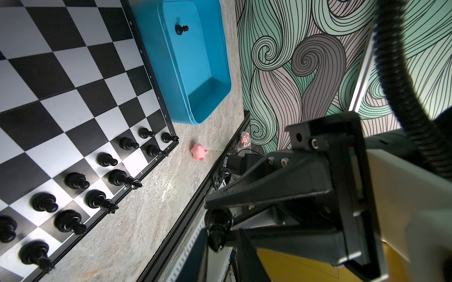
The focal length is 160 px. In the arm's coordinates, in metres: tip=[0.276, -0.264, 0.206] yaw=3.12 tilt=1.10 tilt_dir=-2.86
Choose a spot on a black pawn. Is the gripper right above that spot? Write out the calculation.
Black pawn: at (44, 200)
Where the gripper would land: (221, 236)
Error right in the picture: about -0.027 m
Error up in the picture: about -0.010 m (as if seen from straight overhead; perspective puts the point's pixel above the landing spot)
Picture right, in the arm's axes = (cos(yaw), sin(yaw)) = (cos(3.12), sin(3.12)) = (-1.000, 0.022)
Picture up, in the arm's axes = (-sin(yaw), cos(yaw)) = (-0.022, -1.000)
Move = error right * picture right + error up * picture up = -0.027 * (-1.000, 0.022) + (-0.010) * (-0.022, -1.000) = (0.027, 0.009) m
Target = tip + move = (0.276, -0.264) + (0.027, 0.009) = (0.303, -0.255) m
Length of the move = sqrt(0.027^2 + 0.009^2) = 0.028 m
Lined up (within 0.02 m)? 0.028 >= 0.02, so no
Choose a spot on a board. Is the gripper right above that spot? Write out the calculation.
Board: at (80, 95)
Where the gripper would land: (221, 236)
Error right in the picture: about 0.016 m (as if seen from straight overhead; perspective puts the point's pixel left of the landing spot)
Error up in the picture: about 0.084 m
Picture right, in the arm's axes = (cos(yaw), sin(yaw)) = (cos(3.12), sin(3.12)) = (-1.000, 0.022)
Picture up, in the arm's axes = (-sin(yaw), cos(yaw)) = (-0.022, -1.000)
Move = error right * picture right + error up * picture up = 0.016 * (-1.000, 0.022) + 0.084 * (-0.022, -1.000) = (-0.018, -0.084) m
Target = tip + move = (0.276, -0.264) + (-0.018, -0.084) = (0.258, -0.348) m
Length of the move = sqrt((-0.018)^2 + (-0.084)^2) = 0.086 m
Lined up (within 0.02 m)? 0.086 >= 0.02, so no
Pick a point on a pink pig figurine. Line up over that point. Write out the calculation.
Pink pig figurine: at (198, 151)
Where the gripper would land: (221, 236)
Error right in the picture: about 0.231 m (as if seen from straight overhead; perspective puts the point's pixel left of the landing spot)
Error up in the picture: about -0.020 m (as if seen from straight overhead; perspective puts the point's pixel above the landing spot)
Picture right, in the arm's axes = (cos(yaw), sin(yaw)) = (cos(3.12), sin(3.12)) = (-1.000, 0.022)
Picture up, in the arm's axes = (-sin(yaw), cos(yaw)) = (-0.022, -1.000)
Move = error right * picture right + error up * picture up = 0.231 * (-1.000, 0.022) + (-0.020) * (-0.022, -1.000) = (-0.231, 0.025) m
Target = tip + move = (0.276, -0.264) + (-0.231, 0.025) = (0.045, -0.239) m
Length of the move = sqrt((-0.231)^2 + 0.025^2) = 0.232 m
Lined up before moving (within 0.02 m)? 0.232 >= 0.02, so no
